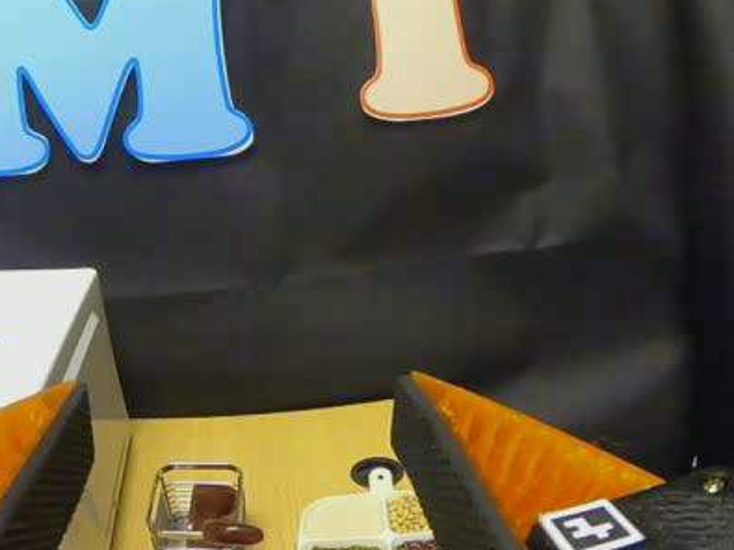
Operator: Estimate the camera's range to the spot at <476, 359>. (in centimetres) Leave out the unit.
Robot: 76.5
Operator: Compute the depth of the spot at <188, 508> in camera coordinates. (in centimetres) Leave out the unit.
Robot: 47.7
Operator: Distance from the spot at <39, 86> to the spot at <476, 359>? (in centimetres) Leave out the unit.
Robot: 65.3
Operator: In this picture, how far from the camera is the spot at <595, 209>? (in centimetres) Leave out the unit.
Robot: 73.8
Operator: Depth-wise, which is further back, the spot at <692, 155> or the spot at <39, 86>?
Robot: spot at <692, 155>
